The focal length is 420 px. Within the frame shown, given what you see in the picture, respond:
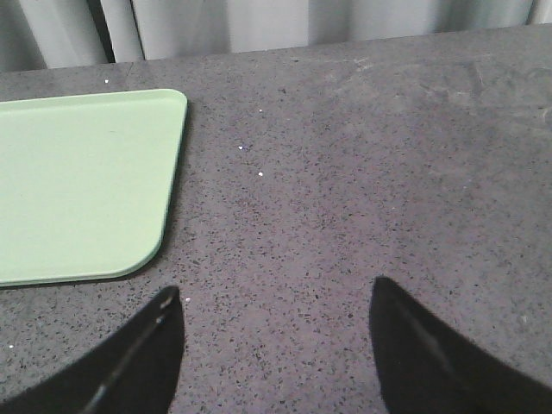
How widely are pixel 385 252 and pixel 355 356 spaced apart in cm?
8.8

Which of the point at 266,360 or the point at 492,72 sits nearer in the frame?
the point at 266,360

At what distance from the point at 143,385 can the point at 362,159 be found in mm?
353

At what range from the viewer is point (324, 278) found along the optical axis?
315mm

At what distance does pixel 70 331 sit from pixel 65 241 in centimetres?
8.7

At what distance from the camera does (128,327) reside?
9.0 cm

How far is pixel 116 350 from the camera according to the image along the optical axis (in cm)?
8.1

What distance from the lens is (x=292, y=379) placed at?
265 millimetres

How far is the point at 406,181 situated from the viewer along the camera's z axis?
38.2 cm

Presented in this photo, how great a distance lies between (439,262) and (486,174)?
0.11m

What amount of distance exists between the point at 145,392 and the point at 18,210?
36.8cm

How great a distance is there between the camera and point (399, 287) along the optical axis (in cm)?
10.9

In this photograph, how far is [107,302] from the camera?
315mm

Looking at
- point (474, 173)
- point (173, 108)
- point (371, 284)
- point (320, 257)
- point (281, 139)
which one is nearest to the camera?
point (371, 284)

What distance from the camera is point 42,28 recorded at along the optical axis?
1.870 ft

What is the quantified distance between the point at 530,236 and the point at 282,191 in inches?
7.91

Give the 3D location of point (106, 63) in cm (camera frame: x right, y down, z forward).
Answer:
(-24.0, -19.2, 61.6)

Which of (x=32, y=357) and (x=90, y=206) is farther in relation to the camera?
(x=90, y=206)

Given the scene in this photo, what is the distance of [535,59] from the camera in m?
0.51

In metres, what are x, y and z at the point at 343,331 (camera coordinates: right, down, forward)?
(0.047, 0.090, 0.285)

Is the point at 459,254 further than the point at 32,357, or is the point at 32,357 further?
the point at 459,254

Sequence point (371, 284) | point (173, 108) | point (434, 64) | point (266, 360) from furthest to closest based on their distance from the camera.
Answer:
point (434, 64) → point (173, 108) → point (371, 284) → point (266, 360)

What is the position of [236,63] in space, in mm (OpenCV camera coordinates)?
(-49, -178, 567)
